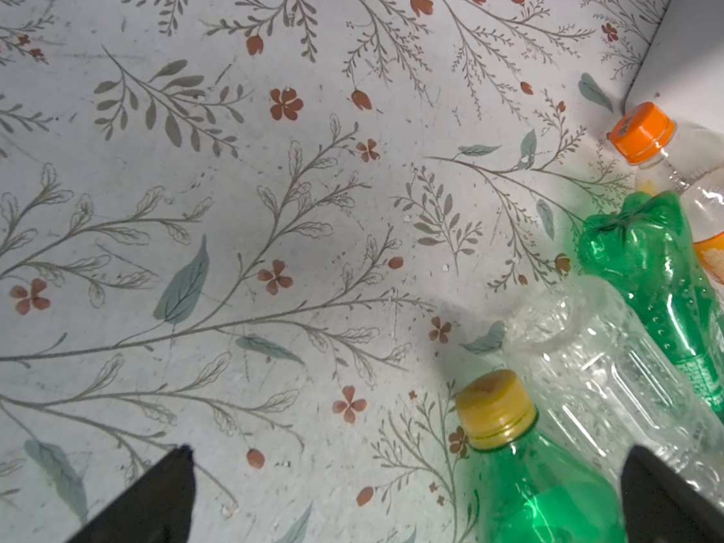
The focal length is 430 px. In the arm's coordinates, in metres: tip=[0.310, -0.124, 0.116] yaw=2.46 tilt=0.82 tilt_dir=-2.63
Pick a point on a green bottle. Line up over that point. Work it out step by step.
Green bottle: pixel (535, 514)
Spot straight below the gripper: (314, 420)
Offset right in the image ≈ 0.076 m
Offset up in the image ≈ -0.030 m
Image right, in the arm's axes = (cos(yaw), sin(yaw)) = (cos(2.46), sin(2.46)) = (-0.777, 0.630)
Image up, in the arm's axes = (-sin(yaw), cos(yaw)) = (-0.630, -0.777)
Move = offset right * image right + offset up * image up = 0.076 * (-0.777, 0.630) + (-0.030) * (-0.630, -0.777) = (-0.040, 0.071) m
Target = tip + move = (0.310, -0.124) + (-0.040, 0.071) = (0.270, -0.053) m
Distance to move = sqrt((-0.040)^2 + 0.071^2) = 0.081 m
Lined up before the move (within 0.02 m)? 0.081 >= 0.02, so no
